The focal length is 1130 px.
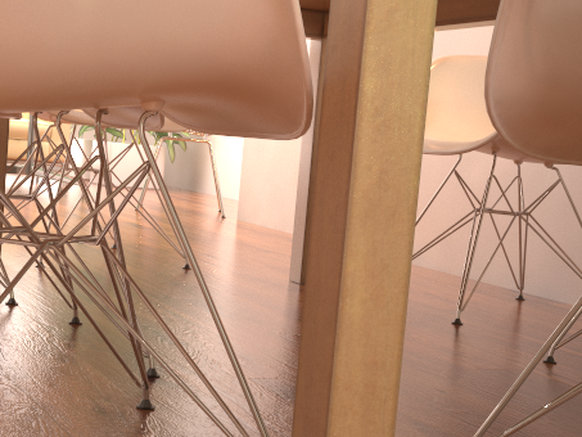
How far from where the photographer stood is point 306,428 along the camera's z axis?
1.13 metres

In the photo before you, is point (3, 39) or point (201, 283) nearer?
point (3, 39)

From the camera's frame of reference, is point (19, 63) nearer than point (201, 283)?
Yes

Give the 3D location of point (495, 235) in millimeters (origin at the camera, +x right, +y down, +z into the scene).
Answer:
(667, 58, 3769)

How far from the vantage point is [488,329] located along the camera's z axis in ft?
9.03

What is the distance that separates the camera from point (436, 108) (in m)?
3.27

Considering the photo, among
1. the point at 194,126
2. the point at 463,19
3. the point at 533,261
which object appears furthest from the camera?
the point at 533,261

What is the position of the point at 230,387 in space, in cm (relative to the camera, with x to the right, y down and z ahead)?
(-10, 28, 184)

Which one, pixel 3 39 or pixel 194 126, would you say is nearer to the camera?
pixel 3 39

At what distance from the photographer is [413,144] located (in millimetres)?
1098

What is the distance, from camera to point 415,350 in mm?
2366

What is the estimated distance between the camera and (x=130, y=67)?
114cm

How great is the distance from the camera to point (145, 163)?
1253 mm

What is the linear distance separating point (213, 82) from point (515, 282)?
2349mm

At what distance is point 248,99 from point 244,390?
31cm

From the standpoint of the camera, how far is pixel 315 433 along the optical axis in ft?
3.64

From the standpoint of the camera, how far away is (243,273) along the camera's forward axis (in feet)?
11.3

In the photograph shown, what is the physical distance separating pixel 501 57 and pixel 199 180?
22.9ft

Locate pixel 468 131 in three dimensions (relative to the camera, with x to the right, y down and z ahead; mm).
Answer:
(502, -246, 3271)

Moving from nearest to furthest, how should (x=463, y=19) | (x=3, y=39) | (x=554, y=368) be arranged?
(x=3, y=39) < (x=554, y=368) < (x=463, y=19)

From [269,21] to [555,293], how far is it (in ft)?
8.30

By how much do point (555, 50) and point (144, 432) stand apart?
2.37 feet

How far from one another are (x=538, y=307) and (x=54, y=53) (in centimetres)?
240
